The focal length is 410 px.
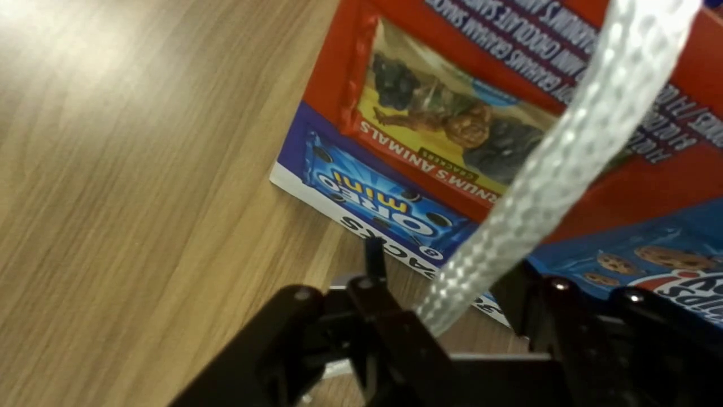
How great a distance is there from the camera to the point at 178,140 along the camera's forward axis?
0.27 metres

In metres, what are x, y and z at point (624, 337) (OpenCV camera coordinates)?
(0.072, 0.036, 0.114)

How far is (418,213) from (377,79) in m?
0.09

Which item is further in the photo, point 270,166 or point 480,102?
point 270,166

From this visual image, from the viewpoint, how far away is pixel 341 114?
0.537 feet

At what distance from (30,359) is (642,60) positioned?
0.28 metres

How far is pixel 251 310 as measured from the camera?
259 mm

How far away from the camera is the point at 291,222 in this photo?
281 mm

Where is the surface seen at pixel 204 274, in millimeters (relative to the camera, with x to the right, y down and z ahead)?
(-97, 42, 254)

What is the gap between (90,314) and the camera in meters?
0.23

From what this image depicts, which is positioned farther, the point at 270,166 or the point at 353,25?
the point at 270,166

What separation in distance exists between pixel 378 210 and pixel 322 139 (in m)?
0.06

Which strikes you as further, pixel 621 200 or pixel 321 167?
pixel 321 167

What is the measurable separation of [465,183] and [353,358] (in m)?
0.08

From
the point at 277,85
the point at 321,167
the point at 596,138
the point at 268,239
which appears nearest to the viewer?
the point at 596,138

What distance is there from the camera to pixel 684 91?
0.317 ft

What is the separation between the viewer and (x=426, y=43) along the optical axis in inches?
4.48

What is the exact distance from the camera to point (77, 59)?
0.26 m

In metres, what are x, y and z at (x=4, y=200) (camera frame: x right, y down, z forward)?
(-0.195, -0.003, 0.225)

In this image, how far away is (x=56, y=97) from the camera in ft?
0.81

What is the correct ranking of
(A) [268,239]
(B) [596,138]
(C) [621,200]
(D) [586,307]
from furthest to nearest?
(A) [268,239] > (C) [621,200] > (D) [586,307] > (B) [596,138]

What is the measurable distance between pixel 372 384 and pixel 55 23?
290 mm

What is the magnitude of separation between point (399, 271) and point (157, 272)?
0.16 meters
